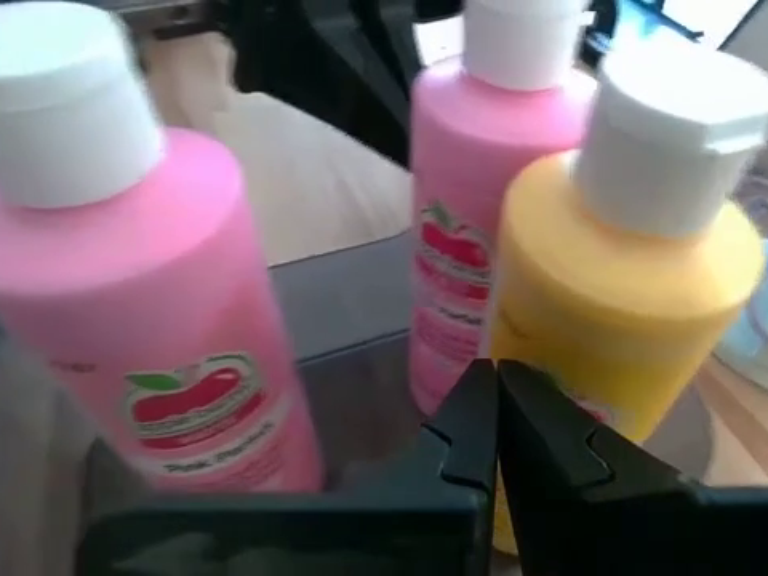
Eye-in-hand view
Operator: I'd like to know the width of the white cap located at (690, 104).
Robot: The white cap located at (690, 104): about 2.3 centimeters.
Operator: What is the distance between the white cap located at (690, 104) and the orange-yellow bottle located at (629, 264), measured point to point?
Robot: Close to 2.5 centimeters.
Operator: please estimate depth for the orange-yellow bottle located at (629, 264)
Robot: The camera is 8.2 centimeters from the orange-yellow bottle located at (629, 264).
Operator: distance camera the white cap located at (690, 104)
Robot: Estimated at 6.9 centimeters.
